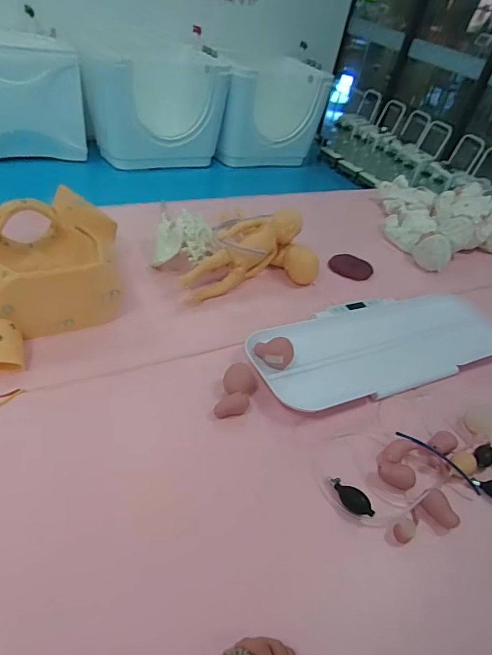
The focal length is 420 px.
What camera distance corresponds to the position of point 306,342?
3.373ft

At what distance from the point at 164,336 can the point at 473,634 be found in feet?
2.782

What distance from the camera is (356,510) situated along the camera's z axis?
2.362 ft

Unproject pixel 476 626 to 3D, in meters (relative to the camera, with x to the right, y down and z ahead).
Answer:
(0.392, 0.506, 0.641)

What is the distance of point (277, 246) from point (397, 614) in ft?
3.213

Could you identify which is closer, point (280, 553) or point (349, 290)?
point (280, 553)

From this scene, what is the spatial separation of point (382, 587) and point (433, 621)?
0.097 m

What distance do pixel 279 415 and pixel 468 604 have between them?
1.540 ft

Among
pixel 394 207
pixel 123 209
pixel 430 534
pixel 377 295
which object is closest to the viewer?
pixel 430 534

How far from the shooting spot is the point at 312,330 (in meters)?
1.057

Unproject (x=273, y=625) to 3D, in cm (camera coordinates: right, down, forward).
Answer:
(4.7, 49.9, 62.7)

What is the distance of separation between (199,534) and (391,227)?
136.6cm

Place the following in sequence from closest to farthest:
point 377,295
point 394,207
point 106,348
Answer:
1. point 106,348
2. point 377,295
3. point 394,207

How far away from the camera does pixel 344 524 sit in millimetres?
718

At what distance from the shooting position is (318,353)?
101.6cm

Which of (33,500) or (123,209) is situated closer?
(33,500)

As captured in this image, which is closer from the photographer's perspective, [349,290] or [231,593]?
[231,593]

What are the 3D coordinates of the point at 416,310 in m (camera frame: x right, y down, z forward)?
(0.463, -0.039, 1.162)

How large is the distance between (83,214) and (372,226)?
1.069m

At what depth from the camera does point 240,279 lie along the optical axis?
1217 millimetres

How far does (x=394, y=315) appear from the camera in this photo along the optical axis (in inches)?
45.18

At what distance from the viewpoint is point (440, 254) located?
1.450 metres

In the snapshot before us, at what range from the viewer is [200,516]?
0.701 meters
